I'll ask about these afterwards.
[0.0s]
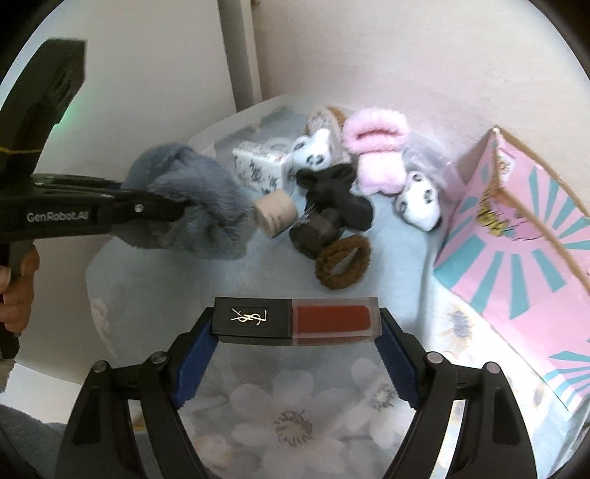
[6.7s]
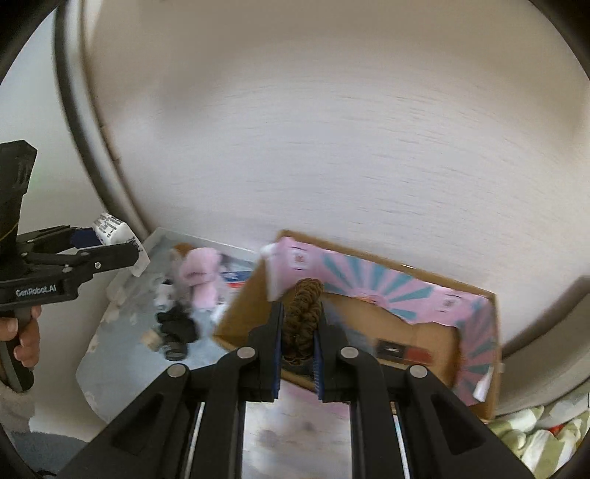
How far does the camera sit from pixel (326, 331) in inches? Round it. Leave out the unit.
4
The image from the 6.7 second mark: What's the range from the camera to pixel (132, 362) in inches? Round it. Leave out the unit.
10
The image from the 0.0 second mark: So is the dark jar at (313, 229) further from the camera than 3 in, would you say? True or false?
true
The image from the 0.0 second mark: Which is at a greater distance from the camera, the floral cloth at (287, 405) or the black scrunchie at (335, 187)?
black scrunchie
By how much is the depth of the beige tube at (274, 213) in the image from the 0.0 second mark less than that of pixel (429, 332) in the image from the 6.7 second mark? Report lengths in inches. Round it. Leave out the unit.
3
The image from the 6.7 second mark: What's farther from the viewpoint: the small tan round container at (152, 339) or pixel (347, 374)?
small tan round container at (152, 339)
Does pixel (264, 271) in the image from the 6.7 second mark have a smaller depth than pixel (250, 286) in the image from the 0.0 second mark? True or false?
false
